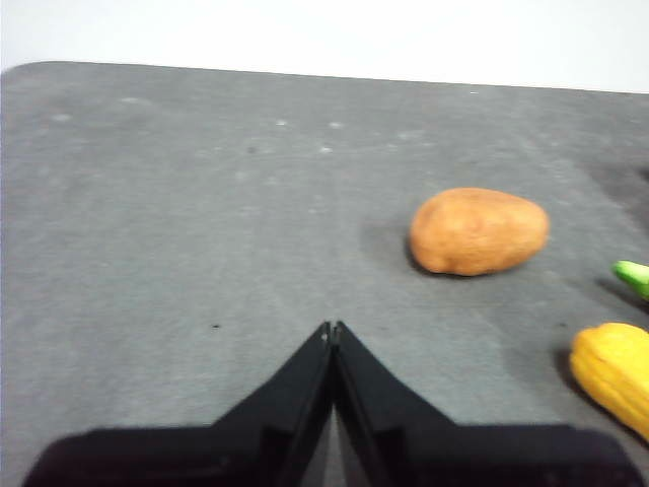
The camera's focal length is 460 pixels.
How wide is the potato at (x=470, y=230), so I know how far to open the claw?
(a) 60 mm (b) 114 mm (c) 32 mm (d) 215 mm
(a)
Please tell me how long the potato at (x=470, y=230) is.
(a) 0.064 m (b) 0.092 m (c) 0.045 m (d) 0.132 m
(b)
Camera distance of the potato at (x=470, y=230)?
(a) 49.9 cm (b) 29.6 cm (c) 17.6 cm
(b)
